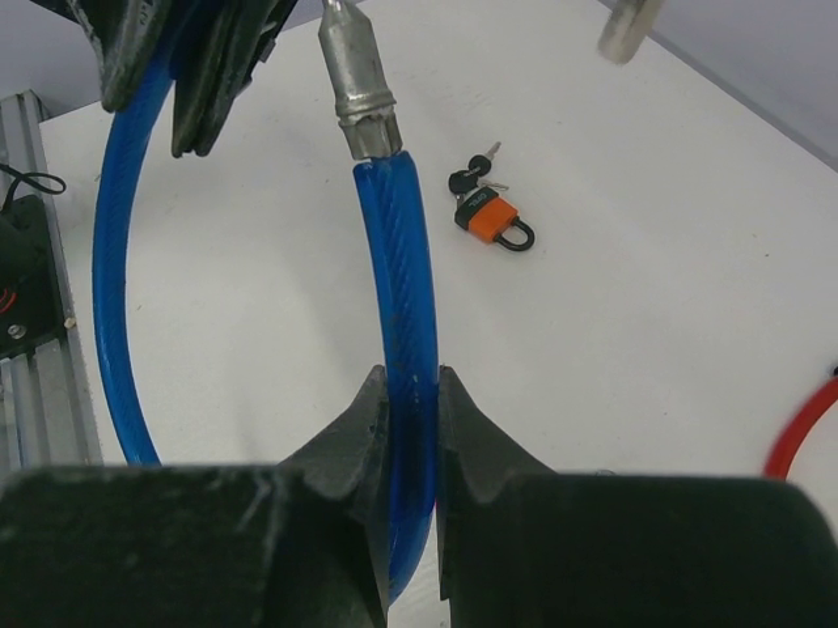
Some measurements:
<question>Is the small orange padlock small enough across to fit a 3 centimetres opening?</question>
<answer>Nope.</answer>
<question>How far does the small orange padlock extend at its longest?</question>
<answer>Around 7.2 centimetres.</answer>
<question>Work out how far the small key located at (481,162) is from the small orange padlock located at (485,215).</question>
<answer>Around 8.5 centimetres.</answer>
